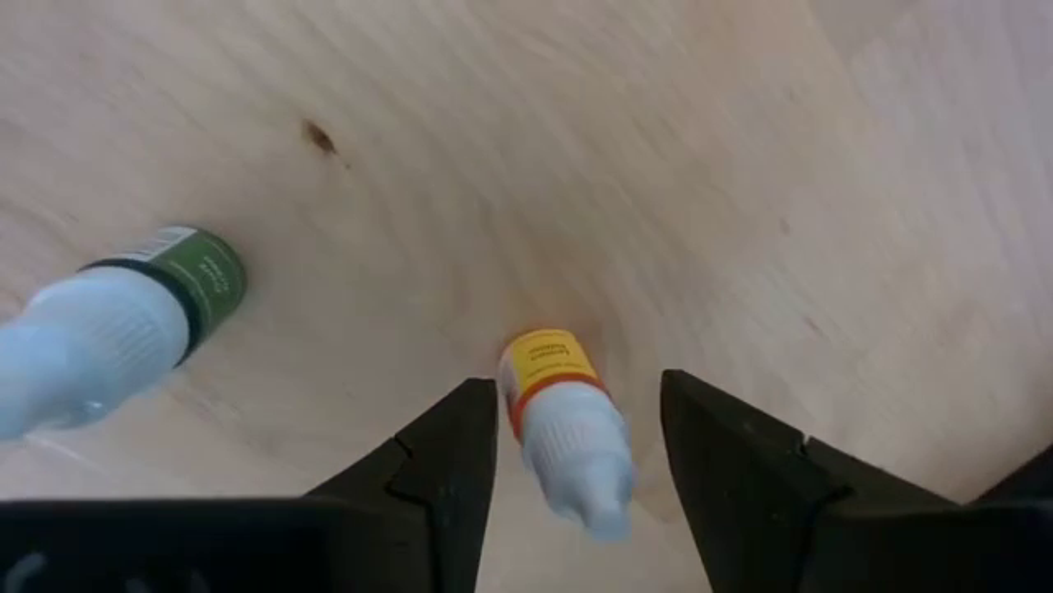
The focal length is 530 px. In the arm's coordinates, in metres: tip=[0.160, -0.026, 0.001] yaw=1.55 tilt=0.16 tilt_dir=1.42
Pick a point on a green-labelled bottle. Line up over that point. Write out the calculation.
Green-labelled bottle: pixel (124, 322)
Going straight down, the gripper lands at: (580, 389)
Gap right in the picture ≈ -0.067 m
Gap up in the picture ≈ 0.030 m
Picture right, in the arm's axes = (cos(yaw), sin(yaw)) = (cos(1.55), sin(1.55)) = (0.021, 1.000)
Picture up, in the arm's axes = (-sin(yaw), cos(yaw)) = (-1.000, 0.021)
Move = gap right * picture right + gap up * picture up = -0.067 * (0.021, 1.000) + 0.030 * (-1.000, 0.021) = (-0.031, -0.066) m
New position = tip + move = (0.160, -0.026) + (-0.031, -0.066) = (0.129, -0.092) m
Length of the move = sqrt((-0.031)^2 + (-0.066)^2) = 0.073 m
Lined up already (within 0.02 m)? 0.073 >= 0.02, so no
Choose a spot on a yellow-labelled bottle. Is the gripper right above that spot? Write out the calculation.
Yellow-labelled bottle: pixel (560, 420)
Going straight down, the gripper lands at: (580, 389)
Gap right in the picture ≈ -0.009 m
Gap up in the picture ≈ 0.010 m, after correcting for the viewing angle (in raw pixels, the point is below the landing spot)
Picture right, in the arm's axes = (cos(yaw), sin(yaw)) = (cos(1.55), sin(1.55)) = (0.021, 1.000)
Picture up, in the arm's axes = (-sin(yaw), cos(yaw)) = (-1.000, 0.021)
Move = gap right * picture right + gap up * picture up = -0.009 * (0.021, 1.000) + 0.010 * (-1.000, 0.021) = (-0.010, -0.009) m
New position = tip + move = (0.160, -0.026) + (-0.010, -0.009) = (0.150, -0.035) m
Length of the move = sqrt((-0.010)^2 + (-0.009)^2) = 0.013 m
Lined up (within 0.02 m)? 0.013 < 0.02, so yes
